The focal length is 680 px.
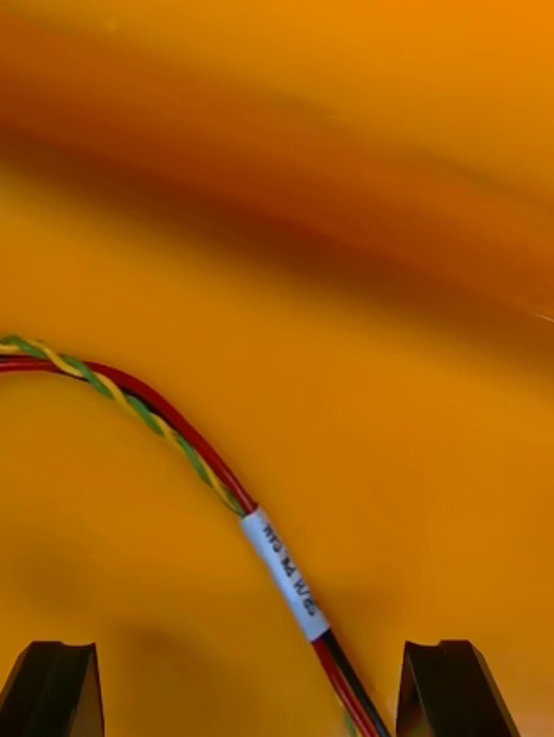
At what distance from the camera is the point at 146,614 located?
11.8 centimetres

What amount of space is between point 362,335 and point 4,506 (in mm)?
67

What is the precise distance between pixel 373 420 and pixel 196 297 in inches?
1.38

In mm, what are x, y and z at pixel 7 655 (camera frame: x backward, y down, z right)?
(-119, 50, -47)

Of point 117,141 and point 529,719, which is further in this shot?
point 529,719

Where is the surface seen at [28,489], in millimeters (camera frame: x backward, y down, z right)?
(-113, 20, -42)

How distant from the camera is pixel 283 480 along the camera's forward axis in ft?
0.374

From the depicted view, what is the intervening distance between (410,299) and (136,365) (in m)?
0.045

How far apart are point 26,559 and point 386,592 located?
6.2 centimetres

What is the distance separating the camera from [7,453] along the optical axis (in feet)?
0.368

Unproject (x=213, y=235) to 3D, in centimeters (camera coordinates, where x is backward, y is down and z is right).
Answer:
(-10.6, -2.1, -1.0)

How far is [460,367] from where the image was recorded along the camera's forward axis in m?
0.111

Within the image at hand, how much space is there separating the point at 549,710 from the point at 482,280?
0.077 meters

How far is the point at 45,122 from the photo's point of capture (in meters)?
0.102

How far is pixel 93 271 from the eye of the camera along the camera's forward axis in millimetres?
107

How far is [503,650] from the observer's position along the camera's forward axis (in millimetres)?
120

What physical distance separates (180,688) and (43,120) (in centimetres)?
9.8

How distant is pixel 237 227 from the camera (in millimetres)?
106

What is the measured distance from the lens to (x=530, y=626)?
0.120 m
